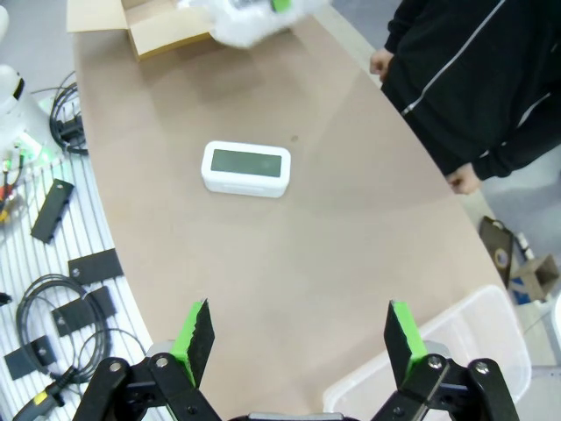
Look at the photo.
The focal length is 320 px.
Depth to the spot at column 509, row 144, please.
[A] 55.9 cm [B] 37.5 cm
A
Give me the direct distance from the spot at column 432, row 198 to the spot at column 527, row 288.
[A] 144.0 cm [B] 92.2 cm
A
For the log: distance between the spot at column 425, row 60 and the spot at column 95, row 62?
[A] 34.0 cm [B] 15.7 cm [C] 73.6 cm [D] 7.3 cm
C
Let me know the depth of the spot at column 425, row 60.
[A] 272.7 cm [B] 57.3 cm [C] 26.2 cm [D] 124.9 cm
B
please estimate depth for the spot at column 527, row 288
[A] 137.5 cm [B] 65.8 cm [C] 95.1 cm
A
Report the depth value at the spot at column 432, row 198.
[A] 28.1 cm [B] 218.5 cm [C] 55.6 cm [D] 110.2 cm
C
